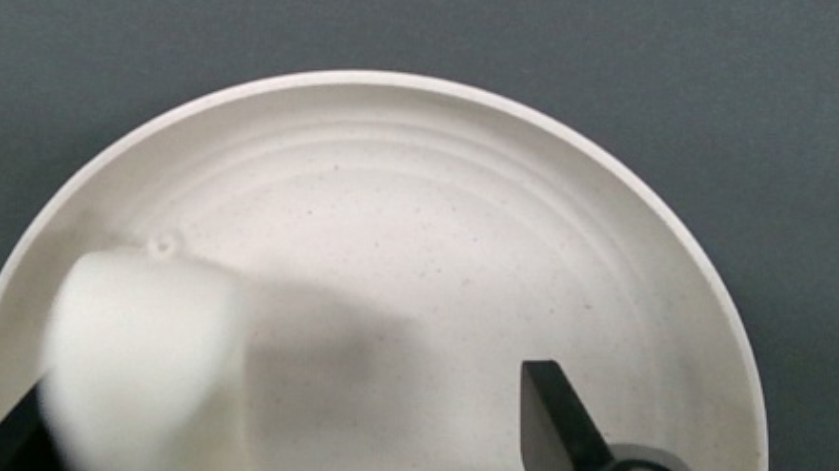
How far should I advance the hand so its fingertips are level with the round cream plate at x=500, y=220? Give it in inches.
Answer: 1.5 inches
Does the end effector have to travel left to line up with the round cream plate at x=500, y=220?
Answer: no
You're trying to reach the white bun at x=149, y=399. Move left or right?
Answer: left
